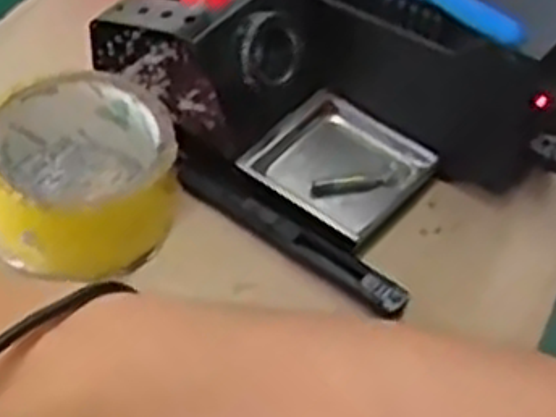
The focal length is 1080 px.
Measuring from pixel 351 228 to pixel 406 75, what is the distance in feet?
0.249

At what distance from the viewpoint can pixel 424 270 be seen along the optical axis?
0.500 metres

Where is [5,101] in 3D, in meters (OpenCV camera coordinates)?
(-0.124, -0.049, 0.478)

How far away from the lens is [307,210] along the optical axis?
49.3cm

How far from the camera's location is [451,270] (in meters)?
0.501

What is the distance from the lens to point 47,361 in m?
0.354

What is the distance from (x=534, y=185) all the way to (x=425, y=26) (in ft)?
0.298

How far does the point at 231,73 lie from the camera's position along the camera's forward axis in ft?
1.594

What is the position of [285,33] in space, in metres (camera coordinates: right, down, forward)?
(0.003, -0.081, 0.505)

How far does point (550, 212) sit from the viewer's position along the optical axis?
0.516 meters

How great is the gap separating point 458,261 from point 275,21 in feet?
0.443

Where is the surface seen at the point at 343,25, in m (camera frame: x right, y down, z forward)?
(0.029, -0.086, 0.514)

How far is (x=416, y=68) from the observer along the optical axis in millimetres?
510

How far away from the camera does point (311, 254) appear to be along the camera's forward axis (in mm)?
486

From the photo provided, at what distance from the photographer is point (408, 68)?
51.4cm
